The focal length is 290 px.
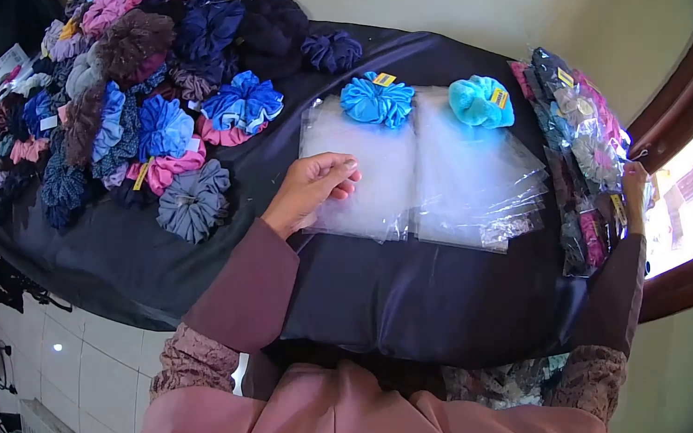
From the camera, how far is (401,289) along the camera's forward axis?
38.2 cm

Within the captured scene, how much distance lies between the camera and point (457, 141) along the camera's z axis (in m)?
0.464

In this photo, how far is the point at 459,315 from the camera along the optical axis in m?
0.374

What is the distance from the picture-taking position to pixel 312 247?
15.45 inches

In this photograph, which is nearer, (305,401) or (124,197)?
(305,401)

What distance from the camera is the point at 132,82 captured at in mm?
334

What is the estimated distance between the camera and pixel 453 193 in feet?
1.372

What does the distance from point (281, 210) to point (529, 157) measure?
1.490ft

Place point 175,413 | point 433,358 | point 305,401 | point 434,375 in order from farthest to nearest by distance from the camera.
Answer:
point 434,375 > point 433,358 > point 305,401 > point 175,413

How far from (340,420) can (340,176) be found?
29.5cm

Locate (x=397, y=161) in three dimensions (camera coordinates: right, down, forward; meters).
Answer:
(0.083, -0.088, 0.447)

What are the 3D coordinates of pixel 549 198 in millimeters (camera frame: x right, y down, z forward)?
(376, -28, 431)

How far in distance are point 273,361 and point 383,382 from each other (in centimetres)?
19.8

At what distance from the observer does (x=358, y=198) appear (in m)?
0.418

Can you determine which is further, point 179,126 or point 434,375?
point 434,375

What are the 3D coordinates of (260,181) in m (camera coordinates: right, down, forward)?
(-0.136, -0.055, 0.437)

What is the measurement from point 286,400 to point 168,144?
403 millimetres

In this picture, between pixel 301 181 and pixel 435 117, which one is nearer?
pixel 301 181

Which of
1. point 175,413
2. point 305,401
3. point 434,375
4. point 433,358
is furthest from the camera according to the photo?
point 434,375

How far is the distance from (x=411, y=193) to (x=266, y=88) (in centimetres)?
30.4

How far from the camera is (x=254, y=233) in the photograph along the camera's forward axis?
0.313 meters

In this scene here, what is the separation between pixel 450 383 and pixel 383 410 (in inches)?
24.46

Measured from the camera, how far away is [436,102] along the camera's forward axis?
497 mm
